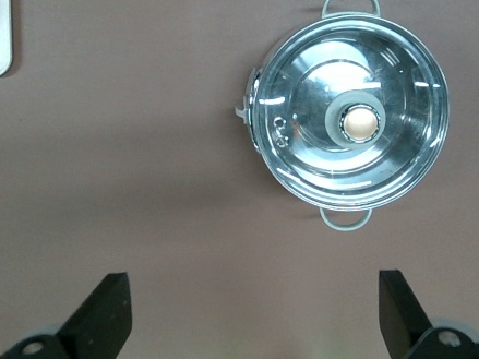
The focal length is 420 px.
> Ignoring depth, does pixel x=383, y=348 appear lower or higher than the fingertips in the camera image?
lower
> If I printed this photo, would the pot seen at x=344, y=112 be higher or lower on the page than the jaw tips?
higher
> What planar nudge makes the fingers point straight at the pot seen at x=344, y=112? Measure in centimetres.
8.2 centimeters to the right, 3.7 centimeters up
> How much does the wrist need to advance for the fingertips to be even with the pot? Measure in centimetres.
31.4 centimeters
